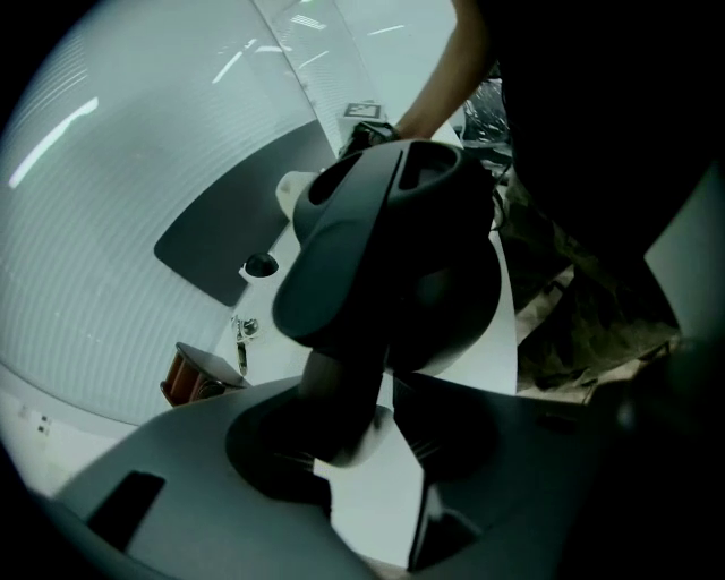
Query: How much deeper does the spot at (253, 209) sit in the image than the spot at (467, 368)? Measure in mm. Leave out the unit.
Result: 213
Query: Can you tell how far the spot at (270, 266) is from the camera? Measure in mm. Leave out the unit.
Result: 306
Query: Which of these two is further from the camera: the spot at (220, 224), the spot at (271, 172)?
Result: spot at (271, 172)
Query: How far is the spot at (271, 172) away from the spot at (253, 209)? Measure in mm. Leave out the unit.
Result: 144
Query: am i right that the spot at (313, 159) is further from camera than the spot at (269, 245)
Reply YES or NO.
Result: YES
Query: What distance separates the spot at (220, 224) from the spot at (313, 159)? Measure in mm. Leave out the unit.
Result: 486
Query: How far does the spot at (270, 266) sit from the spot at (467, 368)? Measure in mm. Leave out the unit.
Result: 368
